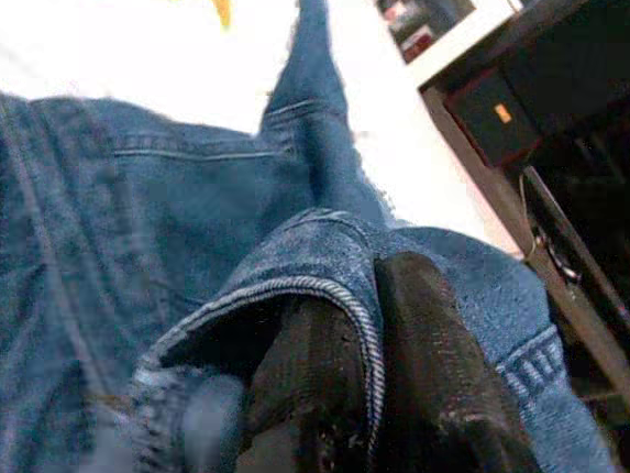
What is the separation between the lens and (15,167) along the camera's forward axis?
17.6cm

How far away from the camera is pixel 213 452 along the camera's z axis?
0.221 ft

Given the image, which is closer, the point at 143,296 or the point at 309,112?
the point at 143,296

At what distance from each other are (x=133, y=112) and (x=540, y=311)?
19.0cm

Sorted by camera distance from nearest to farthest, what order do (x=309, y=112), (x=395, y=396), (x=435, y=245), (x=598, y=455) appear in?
1. (x=395, y=396)
2. (x=598, y=455)
3. (x=435, y=245)
4. (x=309, y=112)

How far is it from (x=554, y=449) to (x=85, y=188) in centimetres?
18.5

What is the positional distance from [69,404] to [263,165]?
138 mm

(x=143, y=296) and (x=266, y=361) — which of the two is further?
(x=143, y=296)

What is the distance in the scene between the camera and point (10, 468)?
0.485 ft

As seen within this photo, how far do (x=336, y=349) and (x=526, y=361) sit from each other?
6.8cm

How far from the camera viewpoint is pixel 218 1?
0.28 meters

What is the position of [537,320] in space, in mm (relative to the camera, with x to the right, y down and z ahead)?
(58, 22, 115)

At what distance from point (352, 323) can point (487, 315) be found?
0.196ft

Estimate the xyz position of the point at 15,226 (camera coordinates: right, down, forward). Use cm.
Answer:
(-11.3, -0.4, 17.1)

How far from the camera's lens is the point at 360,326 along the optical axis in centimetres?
6.6

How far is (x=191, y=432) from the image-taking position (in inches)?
2.72

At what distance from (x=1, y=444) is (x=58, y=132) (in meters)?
0.12

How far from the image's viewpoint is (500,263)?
12.8 centimetres

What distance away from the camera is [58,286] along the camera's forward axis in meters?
0.17

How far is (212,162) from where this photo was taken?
22.3cm

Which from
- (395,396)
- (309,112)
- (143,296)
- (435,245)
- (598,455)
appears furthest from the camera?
(309,112)

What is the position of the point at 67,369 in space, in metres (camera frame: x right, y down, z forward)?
(-0.086, 0.046, 0.156)
